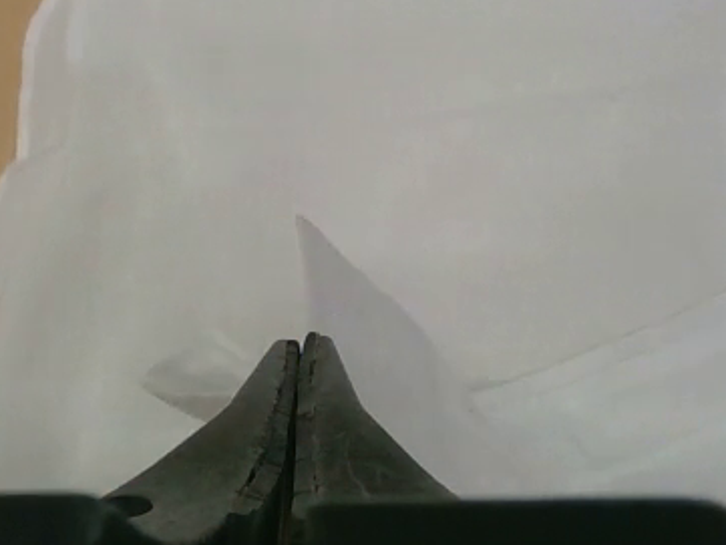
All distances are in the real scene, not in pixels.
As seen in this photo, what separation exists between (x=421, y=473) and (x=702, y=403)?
241mm

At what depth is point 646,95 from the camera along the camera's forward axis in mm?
323

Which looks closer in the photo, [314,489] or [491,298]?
[314,489]

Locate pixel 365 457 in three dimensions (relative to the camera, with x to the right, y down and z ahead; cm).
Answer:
(0.0, 2.1, 9.0)

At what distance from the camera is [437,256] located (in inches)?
12.75

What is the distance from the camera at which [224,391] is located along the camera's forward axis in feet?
1.079

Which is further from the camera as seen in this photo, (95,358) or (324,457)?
(95,358)

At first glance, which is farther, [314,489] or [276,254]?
[276,254]

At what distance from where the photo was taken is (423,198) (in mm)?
330

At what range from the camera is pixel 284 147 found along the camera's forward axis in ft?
1.133

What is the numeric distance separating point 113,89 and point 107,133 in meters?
0.022

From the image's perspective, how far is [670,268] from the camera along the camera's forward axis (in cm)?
30.7

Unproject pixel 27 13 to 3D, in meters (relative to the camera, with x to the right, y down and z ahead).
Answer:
(-0.166, -0.128, 0.381)

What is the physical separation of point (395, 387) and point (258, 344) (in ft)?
0.199

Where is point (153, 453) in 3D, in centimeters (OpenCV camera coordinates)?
(-8.7, 7.5, 32.8)

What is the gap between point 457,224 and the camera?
325 mm

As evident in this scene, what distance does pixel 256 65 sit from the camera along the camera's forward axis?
0.355 metres

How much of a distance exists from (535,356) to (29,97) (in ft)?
0.857

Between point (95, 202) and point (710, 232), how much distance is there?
25.9cm

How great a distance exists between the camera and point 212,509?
2.88 inches
